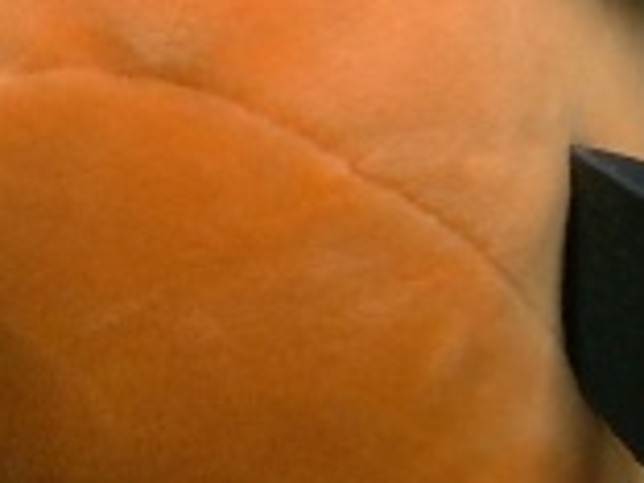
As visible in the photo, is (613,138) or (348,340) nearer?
(348,340)

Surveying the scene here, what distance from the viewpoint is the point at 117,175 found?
7.7cm

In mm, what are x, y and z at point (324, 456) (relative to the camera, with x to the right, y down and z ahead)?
(0, 19, 82)

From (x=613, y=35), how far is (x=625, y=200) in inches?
1.10

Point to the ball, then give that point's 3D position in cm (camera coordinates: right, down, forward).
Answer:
(224, 266), at (-0.9, 0.2, 7.8)

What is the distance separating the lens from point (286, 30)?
0.252ft

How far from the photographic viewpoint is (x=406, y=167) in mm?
80

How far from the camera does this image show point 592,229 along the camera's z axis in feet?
0.297

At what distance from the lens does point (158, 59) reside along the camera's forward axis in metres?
0.075

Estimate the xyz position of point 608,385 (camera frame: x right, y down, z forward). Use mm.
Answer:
(25, 13, 90)

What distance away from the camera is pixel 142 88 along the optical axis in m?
0.076

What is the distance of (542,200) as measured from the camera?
89 mm

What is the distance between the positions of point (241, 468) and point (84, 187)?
0.093 feet

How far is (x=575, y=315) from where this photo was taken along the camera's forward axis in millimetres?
93

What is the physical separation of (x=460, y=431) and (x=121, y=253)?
0.034m

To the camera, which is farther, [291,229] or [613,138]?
[613,138]
